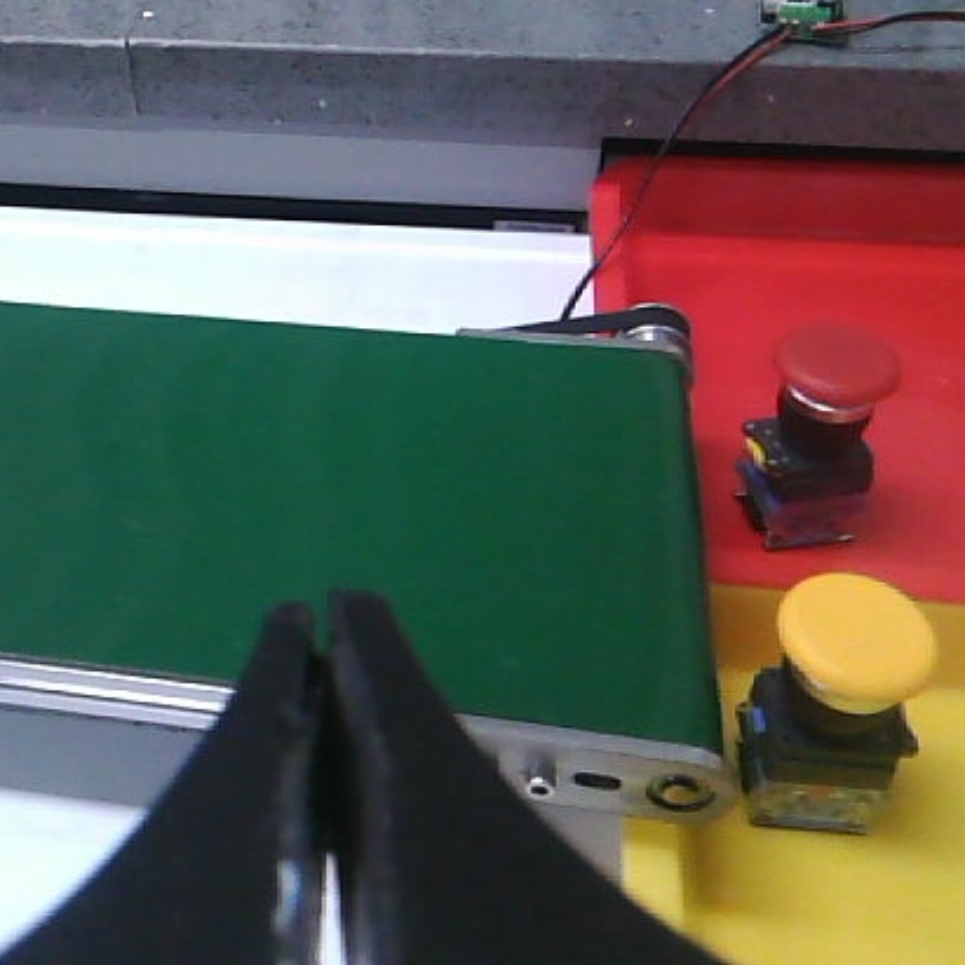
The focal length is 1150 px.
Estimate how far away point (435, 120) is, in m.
0.541
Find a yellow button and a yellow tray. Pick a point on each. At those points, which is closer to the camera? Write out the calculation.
Yellow button: pixel (855, 637), depth: about 29.4 cm
Yellow tray: pixel (961, 876), depth: about 32.4 cm
Compare the depths: 29.4 < 32.4
Closer: yellow button
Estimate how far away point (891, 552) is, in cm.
41.1
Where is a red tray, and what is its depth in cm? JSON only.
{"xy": [945, 259], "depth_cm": 53.7}
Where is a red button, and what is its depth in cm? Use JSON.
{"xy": [834, 365], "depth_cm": 37.2}
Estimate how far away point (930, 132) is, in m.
0.501
